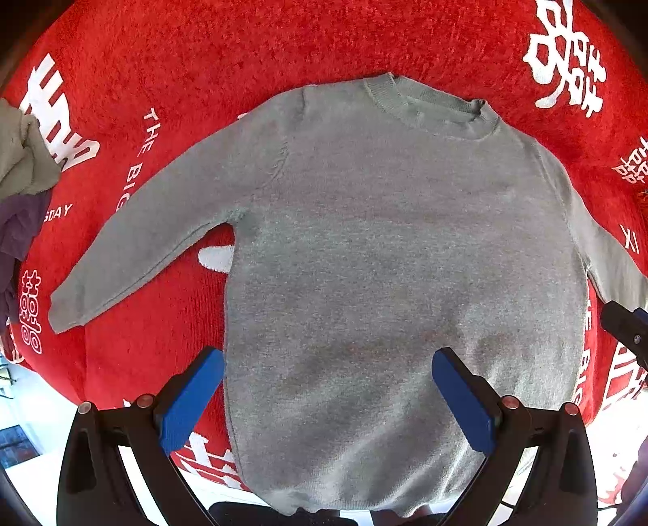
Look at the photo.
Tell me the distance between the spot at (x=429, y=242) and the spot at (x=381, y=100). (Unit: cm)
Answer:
16.7 cm.
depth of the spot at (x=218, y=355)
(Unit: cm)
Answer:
10.3 cm.
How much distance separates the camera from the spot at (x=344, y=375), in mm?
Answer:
176 mm.
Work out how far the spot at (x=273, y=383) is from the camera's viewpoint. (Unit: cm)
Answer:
17.9 cm.
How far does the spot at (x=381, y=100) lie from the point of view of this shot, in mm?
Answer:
219 mm.
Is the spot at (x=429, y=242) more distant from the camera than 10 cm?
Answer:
Yes.
